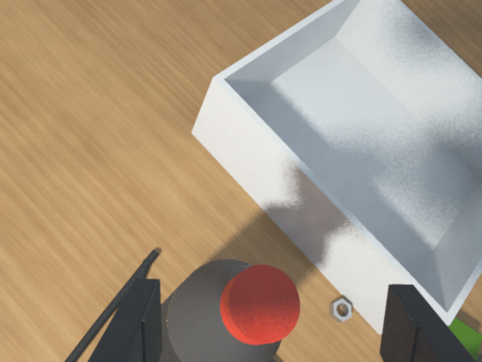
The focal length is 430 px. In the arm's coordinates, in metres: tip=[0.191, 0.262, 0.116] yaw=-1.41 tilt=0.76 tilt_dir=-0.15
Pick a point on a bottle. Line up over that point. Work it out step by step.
Bottle: pixel (239, 313)
Where the gripper would land if it went straight down: (213, 334)
Offset right in the picture ≈ 0.003 m
Offset up in the picture ≈ 0.006 m
Picture right, in the arm's axes = (cos(yaw), sin(yaw)) = (cos(-1.41), sin(-1.41)) = (0.160, -0.987)
Picture up, in the arm's axes = (-sin(yaw), cos(yaw)) = (0.987, 0.160)
Move = offset right × picture right + offset up × picture up = 0.003 × (0.160, -0.987) + 0.006 × (0.987, 0.160) = (0.006, -0.002) m
New position = tip + move = (0.191, 0.262) + (0.006, -0.002) = (0.197, 0.260) m
Length of the move = √(0.006² + (-0.002)²) = 0.006 m
Lined up already (within 0.02 m)? 0.006 < 0.02, so yes
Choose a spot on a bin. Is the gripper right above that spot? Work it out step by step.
Bin: pixel (364, 146)
Where the gripper would land if it went straight down: (213, 334)
Offset right in the picture ≈ 0.180 m
Offset up in the picture ≈ 0.196 m
Picture right, in the arm's axes = (cos(yaw), sin(yaw)) = (cos(-1.41), sin(-1.41)) = (0.160, -0.987)
Picture up, in the arm's axes = (-sin(yaw), cos(yaw)) = (0.987, 0.160)
Move = offset right × picture right + offset up × picture up = 0.180 × (0.160, -0.987) + 0.196 × (0.987, 0.160) = (0.222, -0.146) m
New position = tip + move = (0.191, 0.262) + (0.222, -0.146) = (0.413, 0.116) m
Length of the move = √(0.222² + (-0.146)²) = 0.266 m
Lined up (within 0.02 m)? 0.266 ≥ 0.02, so no
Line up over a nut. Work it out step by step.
Nut: pixel (345, 308)
Where the gripper would land if it went straight down: (213, 334)
Offset right in the picture ≈ 0.143 m
Offset up in the picture ≈ 0.036 m
Picture right, in the arm's axes = (cos(yaw), sin(yaw)) = (cos(-1.41), sin(-1.41)) = (0.160, -0.987)
Picture up, in the arm's axes = (-sin(yaw), cos(yaw)) = (0.987, 0.160)
Move = offset right × picture right + offset up × picture up = 0.143 × (0.160, -0.987) + 0.036 × (0.987, 0.160) = (0.058, -0.135) m
New position = tip + move = (0.191, 0.262) + (0.058, -0.135) = (0.249, 0.127) m
Length of the move = √(0.058² + (-0.135)²) = 0.147 m
Lined up already (within 0.02 m)? 0.147 ≥ 0.02, so no
